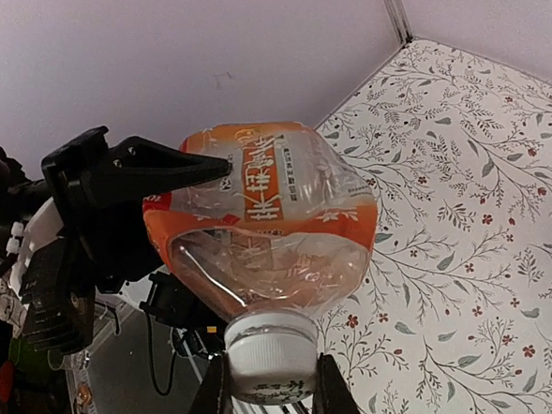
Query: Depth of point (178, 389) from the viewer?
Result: 504 millimeters
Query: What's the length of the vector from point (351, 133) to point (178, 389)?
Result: 593 millimeters
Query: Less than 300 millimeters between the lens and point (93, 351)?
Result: No
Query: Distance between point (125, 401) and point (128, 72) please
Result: 655 millimeters
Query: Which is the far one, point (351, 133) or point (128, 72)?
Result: Point (351, 133)
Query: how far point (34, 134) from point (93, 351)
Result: 556 millimeters
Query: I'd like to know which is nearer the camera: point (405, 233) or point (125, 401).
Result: Point (405, 233)
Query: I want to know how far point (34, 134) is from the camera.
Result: 427 millimeters
